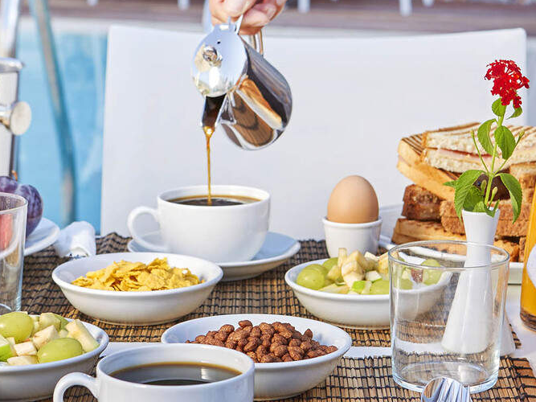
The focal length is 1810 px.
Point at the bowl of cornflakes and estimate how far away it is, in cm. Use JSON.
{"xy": [137, 286], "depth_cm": 144.1}
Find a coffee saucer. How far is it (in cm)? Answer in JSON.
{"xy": [251, 266], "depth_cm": 156.1}
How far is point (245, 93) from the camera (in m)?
1.530
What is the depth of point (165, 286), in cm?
144.1
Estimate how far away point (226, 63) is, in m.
1.515
